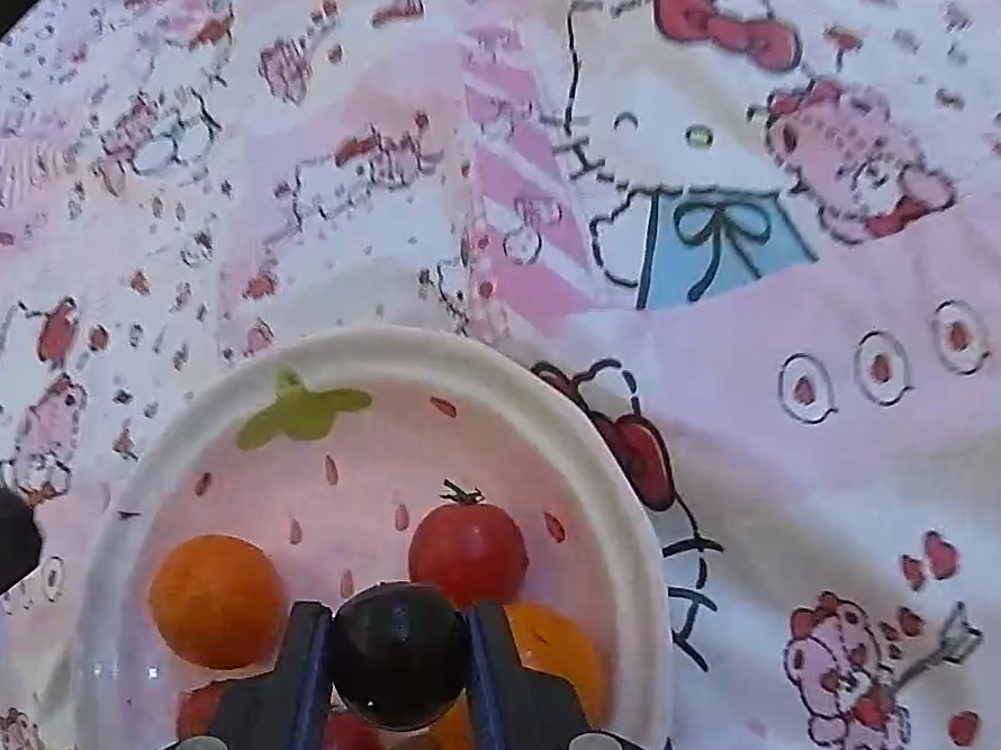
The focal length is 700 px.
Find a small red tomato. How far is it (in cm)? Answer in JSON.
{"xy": [466, 549], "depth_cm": 17.5}
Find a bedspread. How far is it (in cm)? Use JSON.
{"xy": [847, 87], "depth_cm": 15.6}
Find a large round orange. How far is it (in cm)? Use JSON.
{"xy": [215, 599], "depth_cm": 19.9}
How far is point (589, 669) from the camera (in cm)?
14.7
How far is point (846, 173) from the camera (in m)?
0.152
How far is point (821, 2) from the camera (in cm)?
16.8
